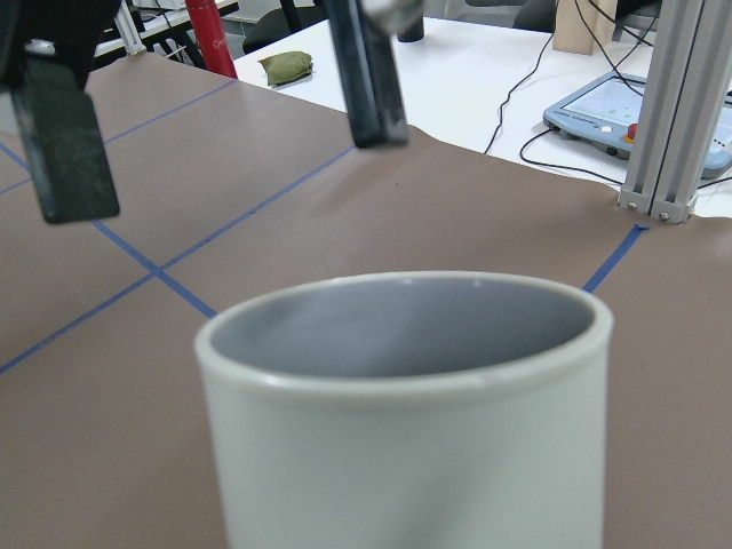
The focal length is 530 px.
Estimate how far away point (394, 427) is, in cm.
9.3
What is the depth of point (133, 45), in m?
1.243
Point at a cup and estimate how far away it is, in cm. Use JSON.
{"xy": [395, 411], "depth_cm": 9.2}
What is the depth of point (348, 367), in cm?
13.8
